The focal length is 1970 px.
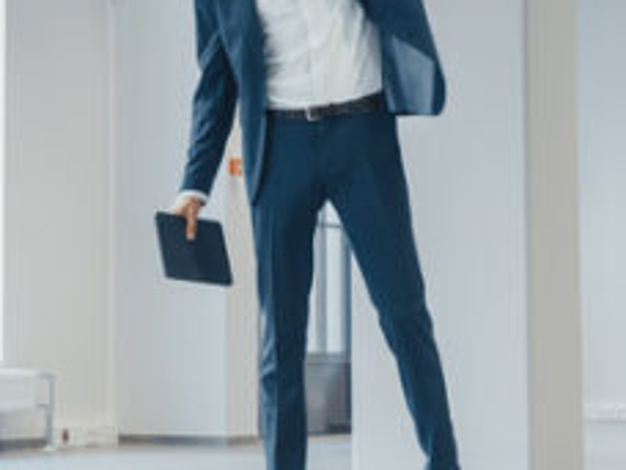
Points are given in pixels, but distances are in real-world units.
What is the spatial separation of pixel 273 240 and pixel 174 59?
5144 millimetres

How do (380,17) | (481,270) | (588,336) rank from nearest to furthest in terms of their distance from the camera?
(380,17)
(481,270)
(588,336)

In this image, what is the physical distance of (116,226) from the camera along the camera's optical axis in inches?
358

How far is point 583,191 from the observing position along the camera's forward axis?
13.9 meters

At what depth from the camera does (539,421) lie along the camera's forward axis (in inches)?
188

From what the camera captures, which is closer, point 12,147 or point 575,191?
point 575,191

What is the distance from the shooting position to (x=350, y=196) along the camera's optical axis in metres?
3.94

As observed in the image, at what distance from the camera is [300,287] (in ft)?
13.1

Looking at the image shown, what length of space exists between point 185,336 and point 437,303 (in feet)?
14.0

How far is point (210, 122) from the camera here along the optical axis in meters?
4.14

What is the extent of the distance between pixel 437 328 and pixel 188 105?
4.31 meters

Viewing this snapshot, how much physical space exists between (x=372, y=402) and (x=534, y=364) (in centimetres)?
40

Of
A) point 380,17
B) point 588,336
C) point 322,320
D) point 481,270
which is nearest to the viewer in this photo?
point 380,17

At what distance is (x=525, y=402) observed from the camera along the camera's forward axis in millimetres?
4732

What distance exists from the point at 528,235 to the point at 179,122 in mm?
4346

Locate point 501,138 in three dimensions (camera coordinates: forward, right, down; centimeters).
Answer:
(481, 45, -23)

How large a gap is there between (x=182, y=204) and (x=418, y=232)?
38.1 inches

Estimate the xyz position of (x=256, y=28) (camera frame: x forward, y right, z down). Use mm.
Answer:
(4000, -114, -419)

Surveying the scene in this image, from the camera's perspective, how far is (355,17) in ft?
13.2

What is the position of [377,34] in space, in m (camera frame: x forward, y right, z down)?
(4.04, 0.13, -0.41)

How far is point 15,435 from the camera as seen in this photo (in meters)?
8.37

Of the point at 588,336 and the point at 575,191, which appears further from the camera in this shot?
the point at 588,336

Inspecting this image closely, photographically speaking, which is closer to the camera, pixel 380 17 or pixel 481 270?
pixel 380 17
